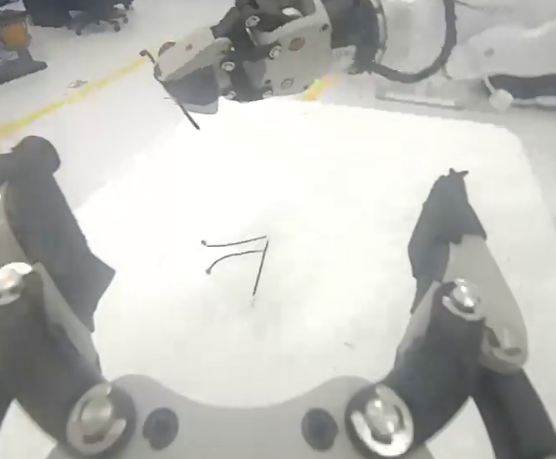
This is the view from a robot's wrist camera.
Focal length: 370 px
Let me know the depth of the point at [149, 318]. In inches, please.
15.3 in
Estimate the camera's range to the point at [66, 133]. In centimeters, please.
189.8 cm
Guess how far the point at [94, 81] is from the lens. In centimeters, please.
239.8 cm
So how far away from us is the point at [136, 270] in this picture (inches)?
17.0 in
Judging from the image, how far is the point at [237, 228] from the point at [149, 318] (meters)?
0.155 m
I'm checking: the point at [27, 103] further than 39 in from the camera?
Yes
